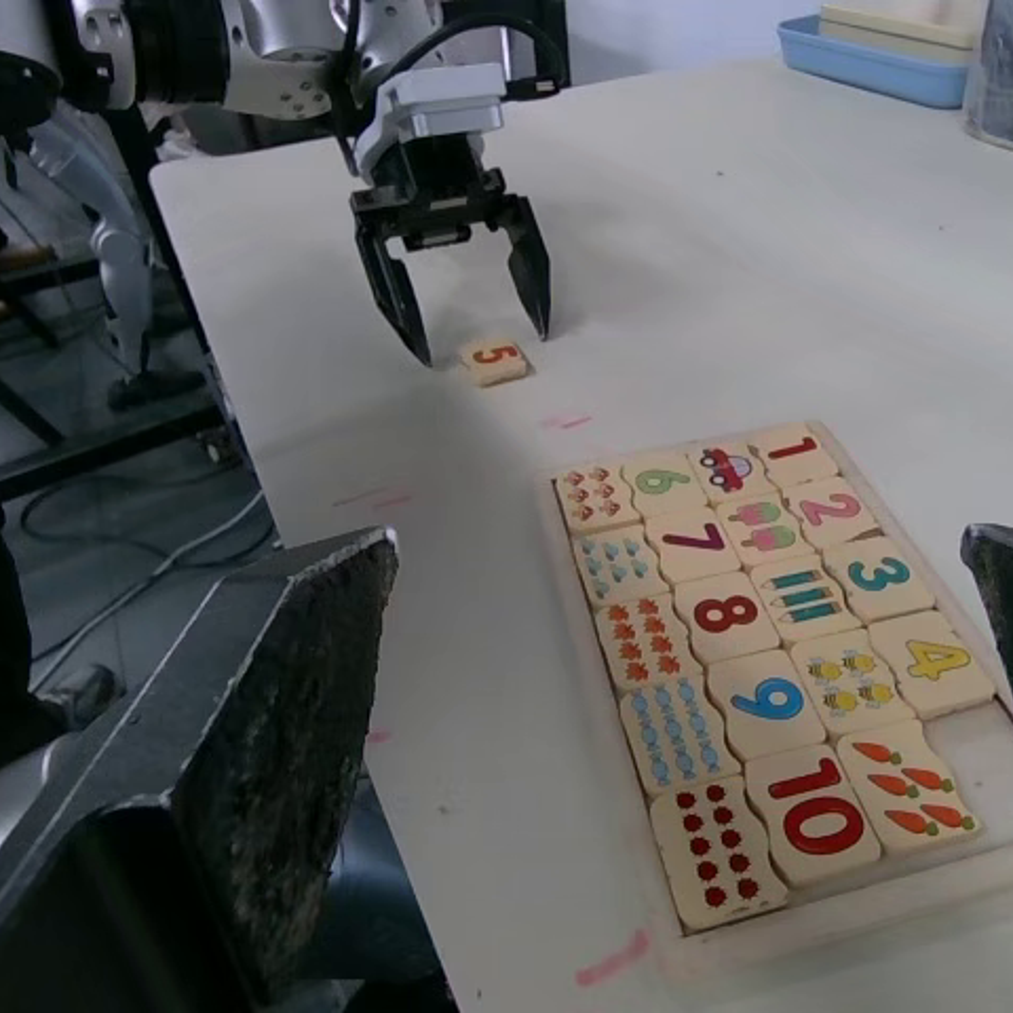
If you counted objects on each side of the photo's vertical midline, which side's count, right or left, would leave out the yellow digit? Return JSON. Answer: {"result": "left"}
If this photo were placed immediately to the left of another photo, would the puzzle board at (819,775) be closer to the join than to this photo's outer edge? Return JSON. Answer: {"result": "yes"}
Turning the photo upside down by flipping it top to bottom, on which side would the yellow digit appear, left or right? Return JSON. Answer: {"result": "right"}
